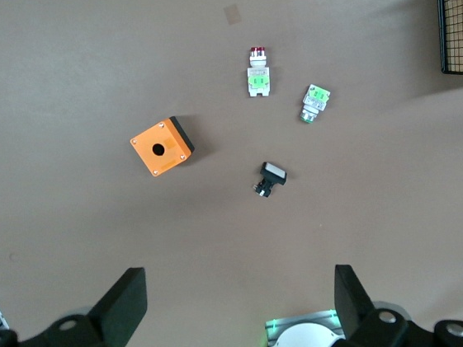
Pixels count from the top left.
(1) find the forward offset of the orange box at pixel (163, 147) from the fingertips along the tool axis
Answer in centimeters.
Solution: It's 38.5 cm.
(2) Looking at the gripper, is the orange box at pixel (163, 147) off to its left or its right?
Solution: Left, judging by the image.
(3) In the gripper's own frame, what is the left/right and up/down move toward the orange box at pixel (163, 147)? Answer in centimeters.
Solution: Move 15.9 cm to the left and 3.8 cm up.
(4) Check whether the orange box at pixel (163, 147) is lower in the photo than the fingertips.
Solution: No.
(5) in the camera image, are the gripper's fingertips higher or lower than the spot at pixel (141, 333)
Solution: The gripper's fingertips are higher in the camera image.
